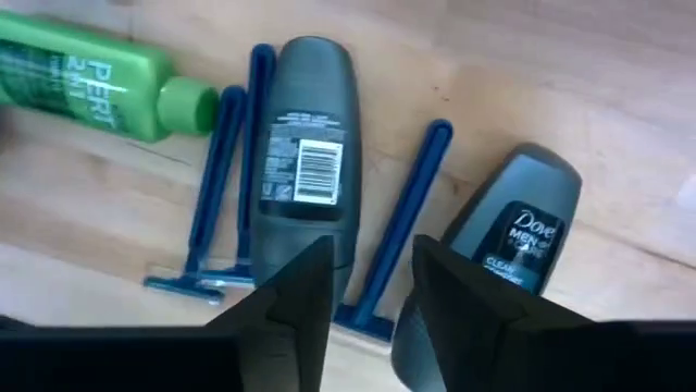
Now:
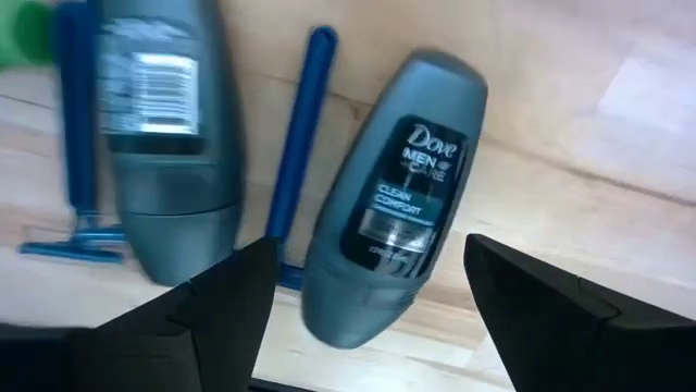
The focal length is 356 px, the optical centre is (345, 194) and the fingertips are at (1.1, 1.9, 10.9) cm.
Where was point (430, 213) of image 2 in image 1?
[528, 284]
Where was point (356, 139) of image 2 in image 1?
[463, 215]
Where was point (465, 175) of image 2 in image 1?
[558, 253]
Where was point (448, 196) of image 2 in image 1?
[543, 270]
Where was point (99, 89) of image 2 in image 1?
[265, 164]
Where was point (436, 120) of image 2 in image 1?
[539, 206]
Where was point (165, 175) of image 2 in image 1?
[304, 237]
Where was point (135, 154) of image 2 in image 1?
[282, 217]
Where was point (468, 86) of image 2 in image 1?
[565, 179]
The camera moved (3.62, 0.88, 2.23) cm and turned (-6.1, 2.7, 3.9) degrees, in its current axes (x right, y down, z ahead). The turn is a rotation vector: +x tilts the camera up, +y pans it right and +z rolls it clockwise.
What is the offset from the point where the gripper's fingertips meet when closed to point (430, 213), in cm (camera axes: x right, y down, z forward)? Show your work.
Same point in image 1: (528, 284)
Lens distortion: small
Without the rotation = (528, 284) rotated by (6.1, -2.7, -3.9) degrees = (508, 232)
Disparity in x = 508 - 430 = 78 px
Pixels from centre = 508 - 345 = 163 px
Depth = (focal length · move right - pixels from centre · move ahead) / disparity = (356 · 3.62 - 163 · 2.23) / 78 = (1288.72 - 363.49) / 78 = 925.23 / 78 = 11.9 cm
Right of the camera = (x - centre x) · depth / focal length = (430 - 345) · 11.9 / 356 = 2.8 cm
Down from the camera = (y - centre y) · depth / focal length = (213 - 194) · 11.9 / 356 = 0.6 cm
Offset = (right, down, depth) - fingertips = (2.8, 0.6, 11.9) - (1.1, 1.9, 10.9) = (1.7, -1.3, 1.0) cm
Would closing now pinch that exact spot? maybe
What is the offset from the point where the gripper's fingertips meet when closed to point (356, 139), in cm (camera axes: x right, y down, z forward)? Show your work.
Same point in image 1: (463, 215)
Lens distortion: small
Without the rotation = (463, 215) rotated by (6.1, -2.7, -3.9) degrees = (445, 170)
Disparity in x = 445 - 356 = 89 px
Pixels from centre = 445 - 345 = 100 px
Depth = (focal length · move right - pixels from centre · move ahead) / disparity = (356 · 3.62 - 100 · 2.23) / 89 = (1288.72 - 223) / 89 = 1065.72 / 89 = 12.0 cm
Right of the camera = (x - centre x) · depth / focal length = (356 - 345) · 12.0 / 356 = 0.4 cm
Down from the camera = (y - centre y) · depth / focal length = (139 - 194) · 12.0 / 356 = -1.9 cm
Offset = (right, down, depth) - fingertips = (0.4, -1.9, 12.0) - (1.1, 1.9, 10.9) = (-0.7, -3.8, 1.1) cm
Would closing now pinch that exact spot? no
